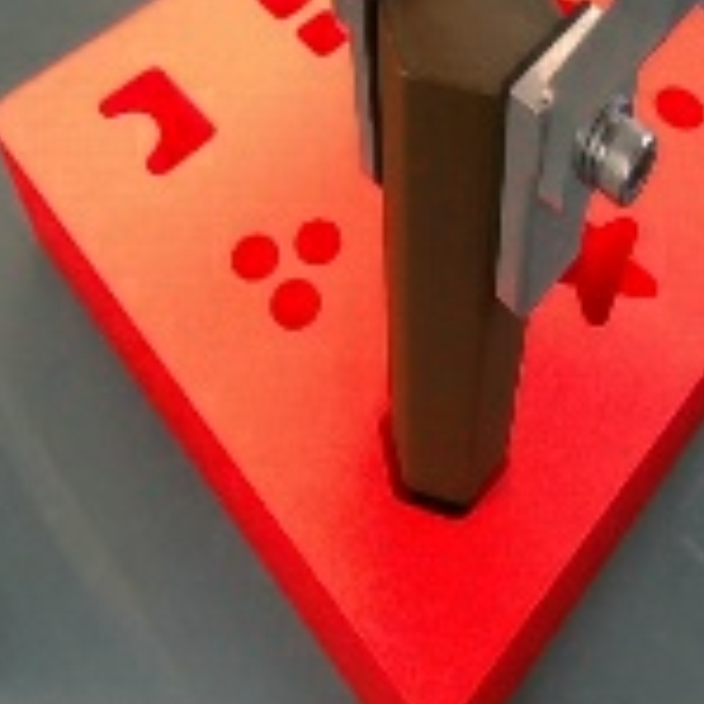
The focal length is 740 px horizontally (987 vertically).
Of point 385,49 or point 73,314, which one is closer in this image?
point 385,49

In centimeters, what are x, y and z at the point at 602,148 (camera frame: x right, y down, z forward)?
(3.9, -2.4, 11.2)

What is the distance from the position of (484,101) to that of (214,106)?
17.0 cm

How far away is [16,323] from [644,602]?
0.782 feet

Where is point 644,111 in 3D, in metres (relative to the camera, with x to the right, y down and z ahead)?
(0.106, -0.065, 0.257)

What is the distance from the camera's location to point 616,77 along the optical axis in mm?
111

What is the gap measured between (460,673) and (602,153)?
0.100 metres

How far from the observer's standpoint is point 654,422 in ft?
0.648

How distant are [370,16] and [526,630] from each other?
0.384 ft

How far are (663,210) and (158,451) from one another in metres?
0.182

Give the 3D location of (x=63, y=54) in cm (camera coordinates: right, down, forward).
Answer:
(-13.7, -10.7, 36.6)

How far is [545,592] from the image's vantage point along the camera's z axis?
0.179 m

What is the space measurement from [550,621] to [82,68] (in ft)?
0.721

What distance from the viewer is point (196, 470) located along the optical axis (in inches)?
10.11

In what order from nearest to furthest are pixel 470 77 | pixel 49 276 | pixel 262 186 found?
pixel 470 77 < pixel 262 186 < pixel 49 276

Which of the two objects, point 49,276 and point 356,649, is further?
point 49,276

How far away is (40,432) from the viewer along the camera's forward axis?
0.268m

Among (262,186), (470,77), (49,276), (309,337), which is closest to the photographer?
(470,77)

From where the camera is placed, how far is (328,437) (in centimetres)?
20.2

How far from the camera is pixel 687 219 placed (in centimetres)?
23.1

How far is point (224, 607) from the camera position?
23.4cm

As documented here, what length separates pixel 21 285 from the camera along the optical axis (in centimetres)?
30.0

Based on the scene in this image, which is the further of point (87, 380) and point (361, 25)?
point (87, 380)
